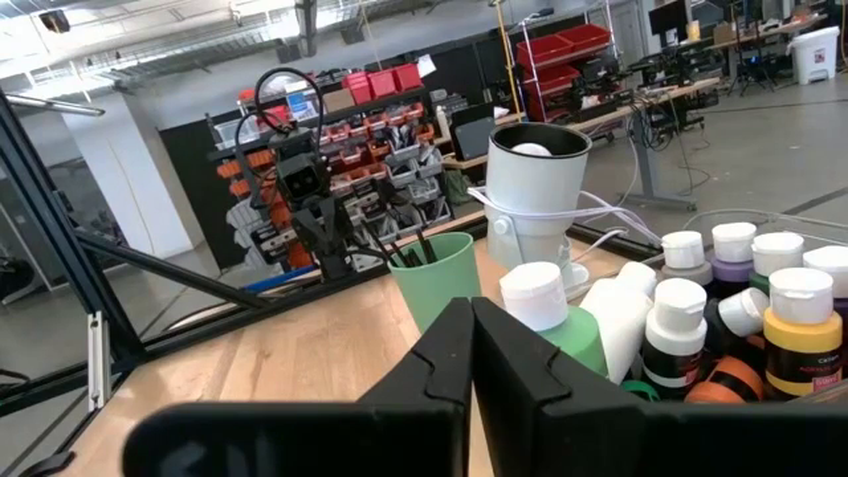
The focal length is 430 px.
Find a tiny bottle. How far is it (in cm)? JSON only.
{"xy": [676, 326], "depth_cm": 26.7}
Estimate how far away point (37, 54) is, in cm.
363.1
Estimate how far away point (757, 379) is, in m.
0.270
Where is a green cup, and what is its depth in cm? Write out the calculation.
Location: (437, 282)
Edges: (403, 294), (474, 259)
Span in pixels = sqrt((474 - 403)^2 + (294 - 259)^2) = 79 px
Real span ≈ 7.4 cm
Distance from the camera = focal length * real span / span in pixels = 430 * 7.4 / 79 = 40.3 cm
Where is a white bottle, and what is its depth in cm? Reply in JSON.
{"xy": [616, 300], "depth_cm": 30.2}
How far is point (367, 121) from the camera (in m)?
2.214
